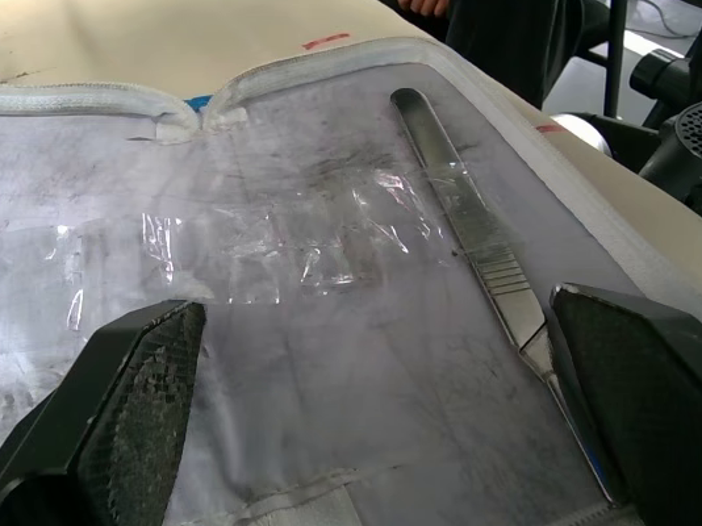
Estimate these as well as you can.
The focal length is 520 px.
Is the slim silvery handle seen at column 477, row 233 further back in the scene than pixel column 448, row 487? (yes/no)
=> Yes
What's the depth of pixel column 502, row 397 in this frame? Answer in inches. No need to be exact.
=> 4 inches
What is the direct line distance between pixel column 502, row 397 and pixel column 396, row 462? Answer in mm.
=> 22 millimeters
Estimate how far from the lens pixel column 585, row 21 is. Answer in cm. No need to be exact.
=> 90 centimeters
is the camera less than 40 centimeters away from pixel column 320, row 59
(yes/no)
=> Yes
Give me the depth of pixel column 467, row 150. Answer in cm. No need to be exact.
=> 14 centimeters
